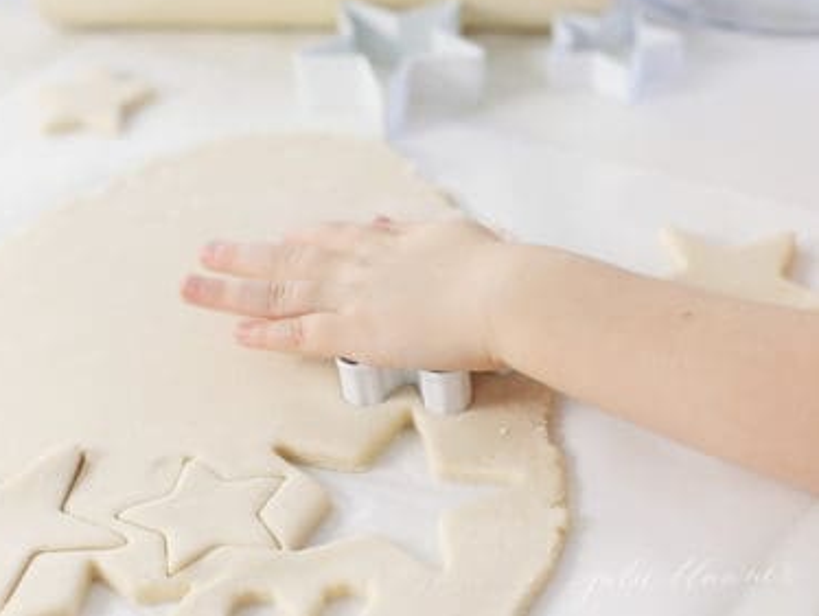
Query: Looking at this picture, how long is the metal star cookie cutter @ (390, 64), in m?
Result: approximately 0.086 metres
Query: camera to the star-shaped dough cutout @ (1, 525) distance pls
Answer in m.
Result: approximately 0.774 metres
